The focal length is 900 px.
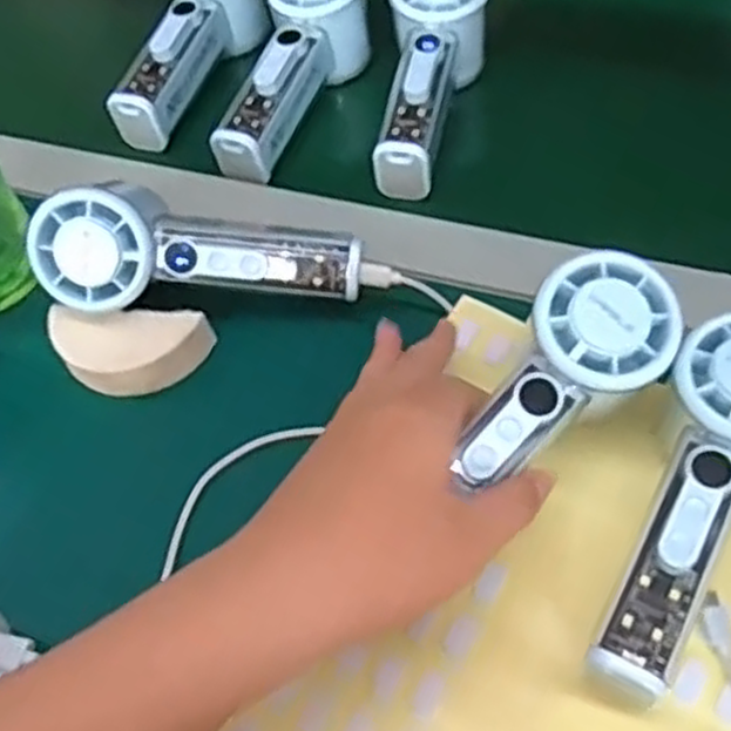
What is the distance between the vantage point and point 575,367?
346mm

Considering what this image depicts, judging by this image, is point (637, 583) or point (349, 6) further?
point (349, 6)

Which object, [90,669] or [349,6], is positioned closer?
[90,669]

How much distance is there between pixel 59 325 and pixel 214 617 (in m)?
0.23

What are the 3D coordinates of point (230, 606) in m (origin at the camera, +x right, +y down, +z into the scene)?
(-0.041, 0.073, 0.274)

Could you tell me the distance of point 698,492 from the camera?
326 millimetres

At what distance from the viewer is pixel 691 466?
0.33 metres

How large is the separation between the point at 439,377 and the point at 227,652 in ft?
0.46

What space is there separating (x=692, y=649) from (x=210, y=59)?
45.0 cm

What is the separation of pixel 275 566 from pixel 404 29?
0.36m

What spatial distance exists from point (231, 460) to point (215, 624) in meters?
0.15

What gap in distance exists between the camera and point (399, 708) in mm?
337

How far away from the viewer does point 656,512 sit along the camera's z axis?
0.33 m

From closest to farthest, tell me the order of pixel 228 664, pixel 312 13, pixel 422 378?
1. pixel 228 664
2. pixel 422 378
3. pixel 312 13

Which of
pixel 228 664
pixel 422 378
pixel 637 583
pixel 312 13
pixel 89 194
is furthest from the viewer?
pixel 312 13

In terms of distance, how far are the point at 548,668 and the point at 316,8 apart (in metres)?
0.40

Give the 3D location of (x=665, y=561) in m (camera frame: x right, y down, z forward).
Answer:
(0.109, 0.071, 0.319)

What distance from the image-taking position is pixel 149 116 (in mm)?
535

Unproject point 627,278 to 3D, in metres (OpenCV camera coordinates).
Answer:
(0.104, -0.035, 0.354)

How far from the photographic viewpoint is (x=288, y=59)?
0.53 meters

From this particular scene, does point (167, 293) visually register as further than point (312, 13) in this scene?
No

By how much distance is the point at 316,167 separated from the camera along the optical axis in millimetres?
563

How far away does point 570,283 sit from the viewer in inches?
13.96
